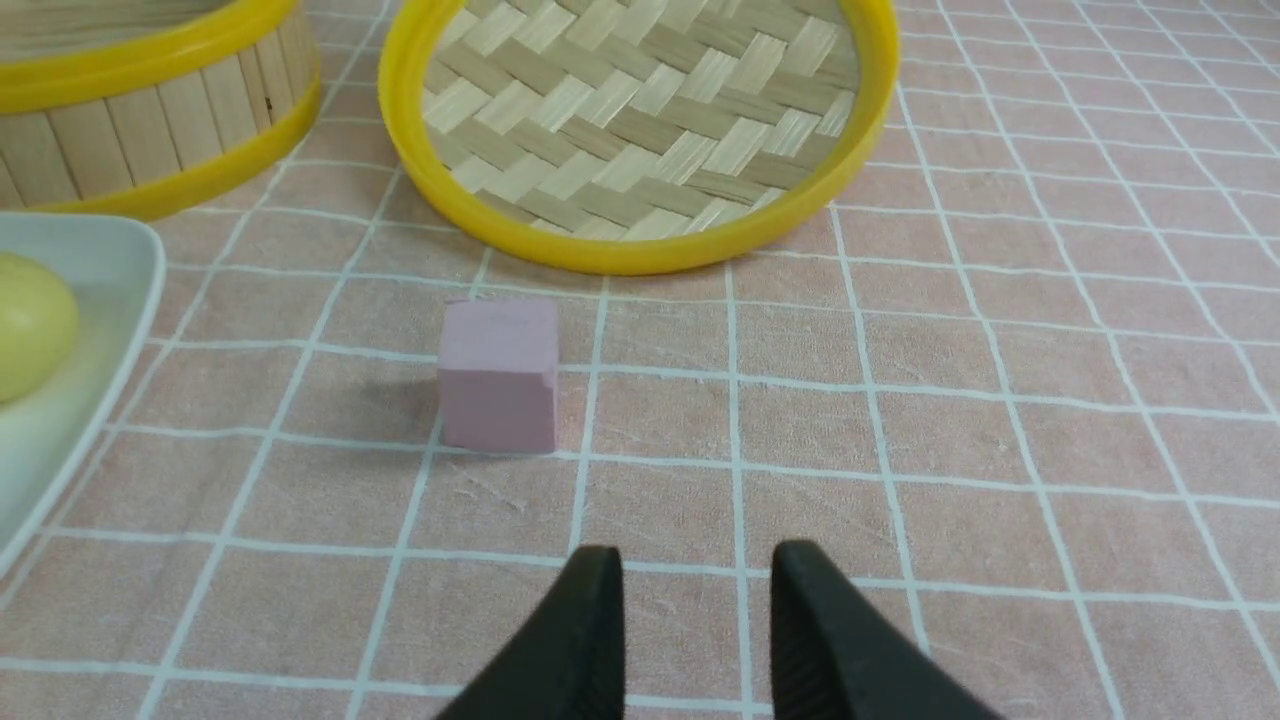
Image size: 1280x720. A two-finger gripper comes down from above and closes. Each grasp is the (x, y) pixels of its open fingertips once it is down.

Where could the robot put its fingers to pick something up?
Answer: [[415, 395], [592, 401]]

